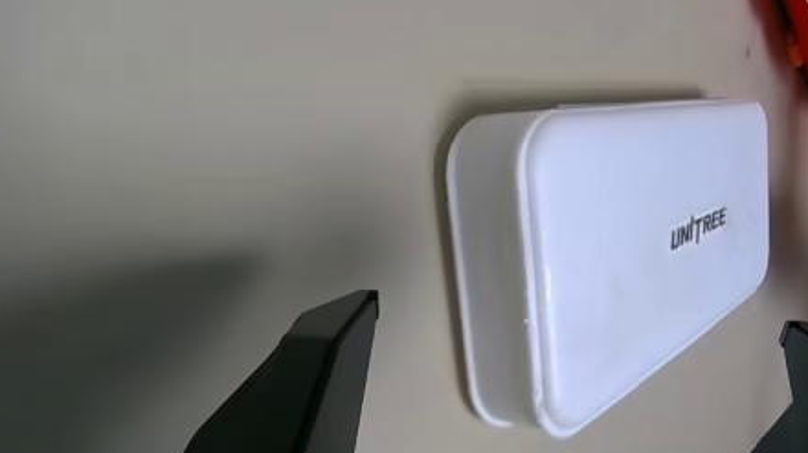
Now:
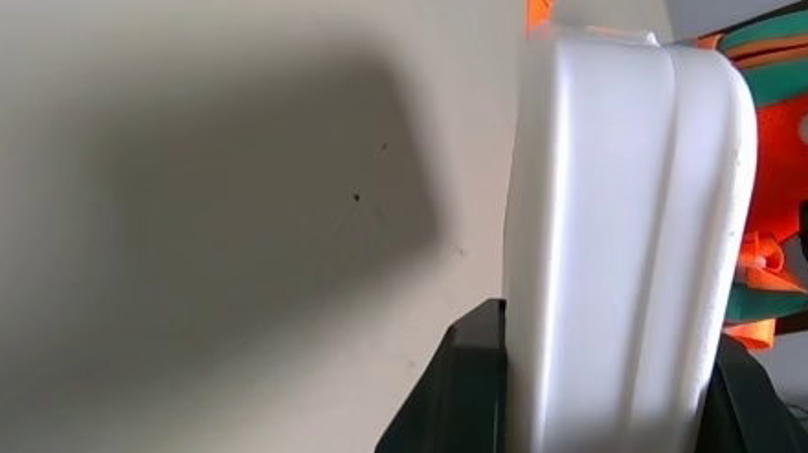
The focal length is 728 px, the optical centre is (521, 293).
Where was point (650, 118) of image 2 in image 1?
moved
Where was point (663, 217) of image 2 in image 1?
moved
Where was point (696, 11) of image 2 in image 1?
out of view
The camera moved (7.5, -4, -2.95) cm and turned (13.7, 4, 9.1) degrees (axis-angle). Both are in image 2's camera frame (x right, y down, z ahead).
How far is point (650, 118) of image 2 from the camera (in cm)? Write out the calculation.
Match in image 1: it moved, so can't triangulate
Estimated depth ≈ 8.6 cm
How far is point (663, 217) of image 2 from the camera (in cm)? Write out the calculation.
Match in image 1: it moved, so can't triangulate
Estimated depth ≈ 9.0 cm
